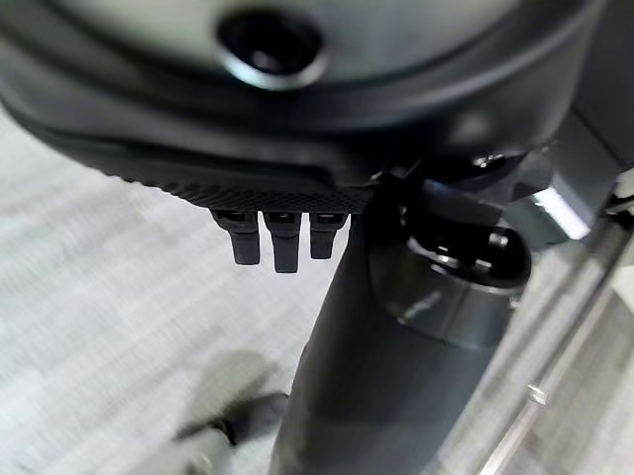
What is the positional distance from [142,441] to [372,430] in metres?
0.621

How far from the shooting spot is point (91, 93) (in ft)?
0.162

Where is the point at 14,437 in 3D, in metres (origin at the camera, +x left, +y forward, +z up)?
(0.510, 0.467, -0.301)

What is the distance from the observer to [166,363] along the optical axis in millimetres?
544

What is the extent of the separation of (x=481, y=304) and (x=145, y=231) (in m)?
0.661

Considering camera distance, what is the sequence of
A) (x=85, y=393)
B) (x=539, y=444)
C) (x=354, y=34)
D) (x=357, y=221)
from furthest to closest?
(x=539, y=444)
(x=85, y=393)
(x=357, y=221)
(x=354, y=34)

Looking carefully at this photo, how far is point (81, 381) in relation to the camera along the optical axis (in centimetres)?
50.7

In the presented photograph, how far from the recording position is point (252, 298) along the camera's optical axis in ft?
1.985

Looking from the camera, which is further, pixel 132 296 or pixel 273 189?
pixel 132 296

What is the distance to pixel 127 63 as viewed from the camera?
0.047 m

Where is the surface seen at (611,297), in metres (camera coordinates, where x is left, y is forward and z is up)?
(-0.771, 0.823, -0.129)

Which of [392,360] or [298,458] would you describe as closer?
[392,360]

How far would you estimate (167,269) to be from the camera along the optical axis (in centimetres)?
57.9

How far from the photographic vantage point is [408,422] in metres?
0.065

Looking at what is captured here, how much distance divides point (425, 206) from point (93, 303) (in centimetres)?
65.9

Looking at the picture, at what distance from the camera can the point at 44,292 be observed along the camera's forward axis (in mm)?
521

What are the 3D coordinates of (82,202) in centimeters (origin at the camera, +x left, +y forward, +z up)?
(47.1, 56.8, 9.2)

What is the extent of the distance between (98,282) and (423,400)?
2.152 ft

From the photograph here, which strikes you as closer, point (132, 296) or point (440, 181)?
point (440, 181)

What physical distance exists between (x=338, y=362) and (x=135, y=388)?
23.93 inches

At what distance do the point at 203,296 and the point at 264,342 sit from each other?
149 millimetres

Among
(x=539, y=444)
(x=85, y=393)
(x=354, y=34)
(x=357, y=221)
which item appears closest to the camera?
(x=354, y=34)

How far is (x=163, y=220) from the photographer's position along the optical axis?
597mm
